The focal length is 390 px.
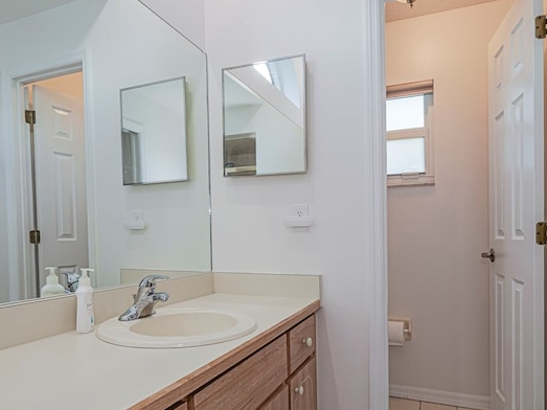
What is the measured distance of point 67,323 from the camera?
1105mm

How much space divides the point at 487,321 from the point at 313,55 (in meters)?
1.79

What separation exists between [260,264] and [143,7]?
117cm

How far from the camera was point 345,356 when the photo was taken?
161 centimetres

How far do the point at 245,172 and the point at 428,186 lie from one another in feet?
4.10

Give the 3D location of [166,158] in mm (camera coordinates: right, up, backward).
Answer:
(-477, 208, -1730)

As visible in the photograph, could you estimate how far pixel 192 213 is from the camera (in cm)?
180

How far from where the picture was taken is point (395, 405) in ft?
7.63

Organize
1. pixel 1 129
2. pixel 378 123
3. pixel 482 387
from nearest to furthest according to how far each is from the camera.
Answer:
pixel 1 129
pixel 378 123
pixel 482 387

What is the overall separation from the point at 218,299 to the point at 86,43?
106cm

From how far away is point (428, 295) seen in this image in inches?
93.7

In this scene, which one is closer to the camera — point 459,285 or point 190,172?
point 190,172

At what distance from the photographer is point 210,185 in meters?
1.86

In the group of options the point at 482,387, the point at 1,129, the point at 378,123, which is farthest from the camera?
the point at 482,387

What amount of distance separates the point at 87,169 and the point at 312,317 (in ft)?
3.27

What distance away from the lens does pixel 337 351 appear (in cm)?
162

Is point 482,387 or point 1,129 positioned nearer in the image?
point 1,129

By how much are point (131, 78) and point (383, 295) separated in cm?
131

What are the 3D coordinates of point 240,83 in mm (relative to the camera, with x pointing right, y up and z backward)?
(-155, 562, -1793)

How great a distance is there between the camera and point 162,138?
171cm

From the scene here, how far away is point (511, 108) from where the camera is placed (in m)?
1.77

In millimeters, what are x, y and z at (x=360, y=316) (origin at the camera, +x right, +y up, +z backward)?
(357, -458, -1593)

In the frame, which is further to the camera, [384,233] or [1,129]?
[384,233]
